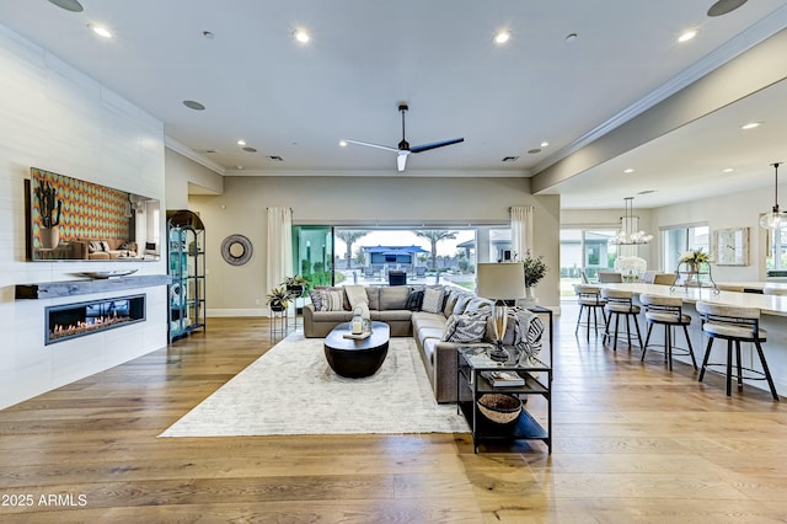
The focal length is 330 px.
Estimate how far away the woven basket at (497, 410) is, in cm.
249.1
